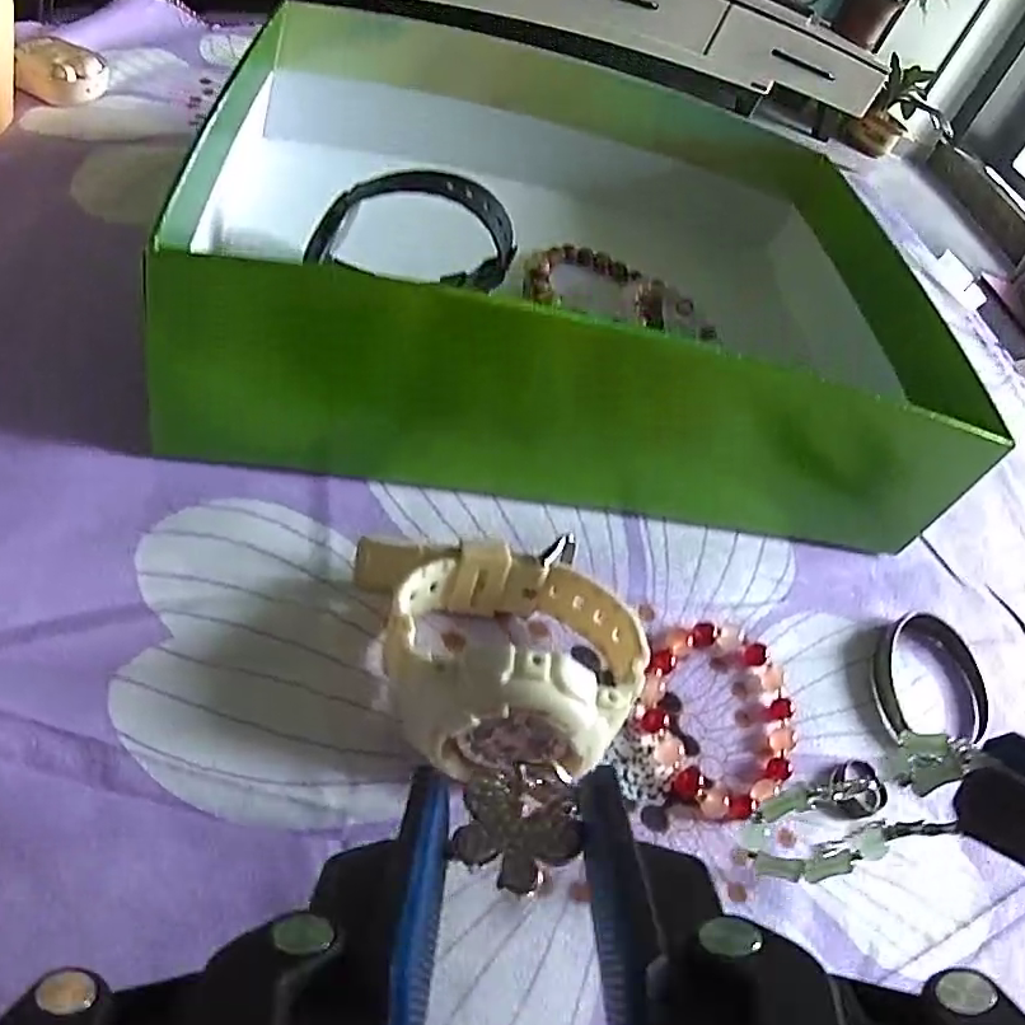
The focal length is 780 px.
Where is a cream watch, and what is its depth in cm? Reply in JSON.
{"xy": [486, 708], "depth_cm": 16.3}
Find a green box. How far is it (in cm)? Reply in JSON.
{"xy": [337, 370], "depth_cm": 18.7}
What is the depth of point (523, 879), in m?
0.124
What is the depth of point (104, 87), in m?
0.301
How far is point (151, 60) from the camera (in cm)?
33.3
